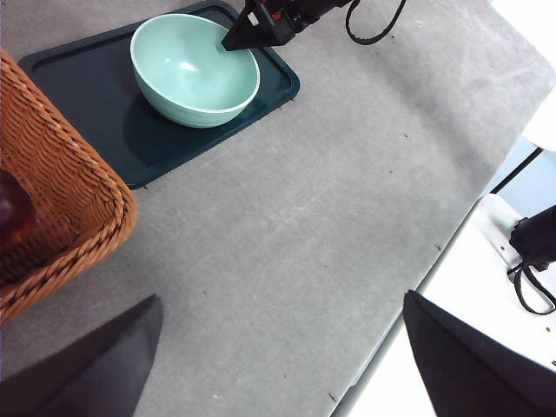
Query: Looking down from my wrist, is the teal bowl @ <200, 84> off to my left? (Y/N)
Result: Y
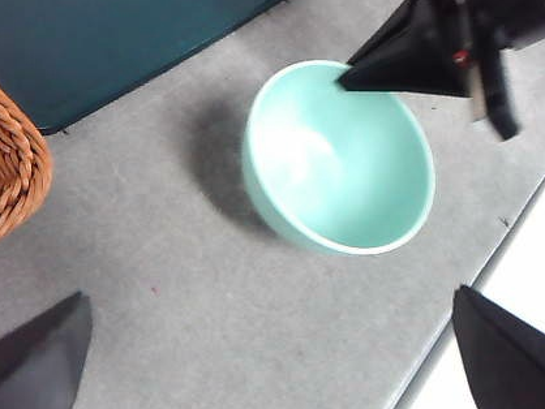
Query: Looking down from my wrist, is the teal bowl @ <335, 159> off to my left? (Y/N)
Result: N
